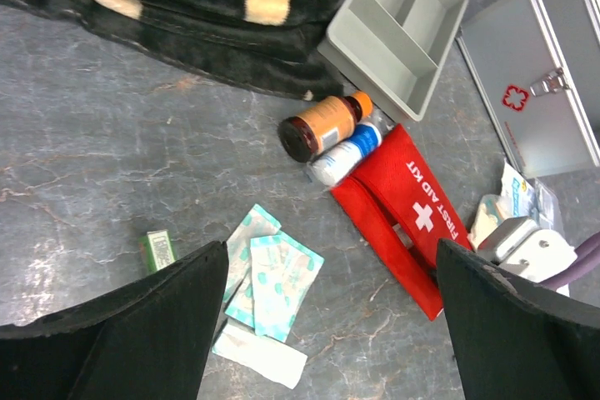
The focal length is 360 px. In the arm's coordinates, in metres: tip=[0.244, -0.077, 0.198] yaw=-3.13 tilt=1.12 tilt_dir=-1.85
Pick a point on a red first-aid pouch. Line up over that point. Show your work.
Red first-aid pouch: pixel (389, 195)
Going straight down, the gripper lands at: (217, 253)
Error right in the image ≈ 0.160 m
Error up in the image ≈ 0.058 m
Image right, in the arm's axes = (cos(yaw), sin(yaw)) = (cos(-3.13), sin(-3.13)) = (-1.000, -0.012)
Image up, in the arm's axes = (-sin(yaw), cos(yaw)) = (0.012, -1.000)
Move = error right × image right + error up × image up = 0.160 × (-1.000, -0.012) + 0.058 × (0.012, -1.000) = (-0.159, -0.060) m
New position = tip + move = (0.244, -0.077) + (-0.159, -0.060) = (0.085, -0.137) m
Length of the move = √((-0.159)² + (-0.060)²) = 0.170 m
Lined up before the move (within 0.02 m)? 0.170 ≥ 0.02, so no
